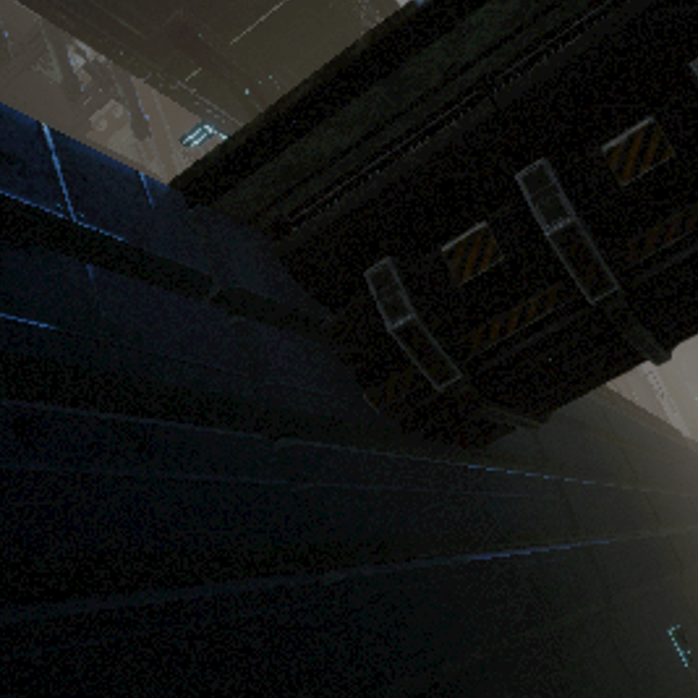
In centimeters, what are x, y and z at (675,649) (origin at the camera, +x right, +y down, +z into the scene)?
(502, 462, 1218)

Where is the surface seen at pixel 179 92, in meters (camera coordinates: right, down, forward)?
(-4.26, -6.52, 22.37)

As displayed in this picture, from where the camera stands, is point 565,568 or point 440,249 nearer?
point 440,249

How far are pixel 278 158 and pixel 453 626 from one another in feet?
12.0

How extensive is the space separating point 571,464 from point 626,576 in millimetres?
1702

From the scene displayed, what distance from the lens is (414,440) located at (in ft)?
23.9

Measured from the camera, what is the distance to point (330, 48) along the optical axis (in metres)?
21.6

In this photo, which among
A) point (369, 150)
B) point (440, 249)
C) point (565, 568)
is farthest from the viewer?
point (565, 568)

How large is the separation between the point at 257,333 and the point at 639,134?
9.61 feet

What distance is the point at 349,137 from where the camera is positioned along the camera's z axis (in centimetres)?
644

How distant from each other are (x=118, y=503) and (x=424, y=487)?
3.43 meters

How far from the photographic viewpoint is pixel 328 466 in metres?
5.63

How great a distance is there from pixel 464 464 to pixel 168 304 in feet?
13.1

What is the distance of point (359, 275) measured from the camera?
669cm

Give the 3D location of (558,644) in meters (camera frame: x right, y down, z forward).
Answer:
(2.12, 2.99, 8.13)

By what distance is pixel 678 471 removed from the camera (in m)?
21.4

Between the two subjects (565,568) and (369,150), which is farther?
(565,568)

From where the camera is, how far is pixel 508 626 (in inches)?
266

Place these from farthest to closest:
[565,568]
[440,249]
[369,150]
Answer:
[565,568] → [369,150] → [440,249]

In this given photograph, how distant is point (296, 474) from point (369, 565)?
0.84 metres

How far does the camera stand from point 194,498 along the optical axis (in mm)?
4300

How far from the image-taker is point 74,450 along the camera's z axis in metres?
3.79
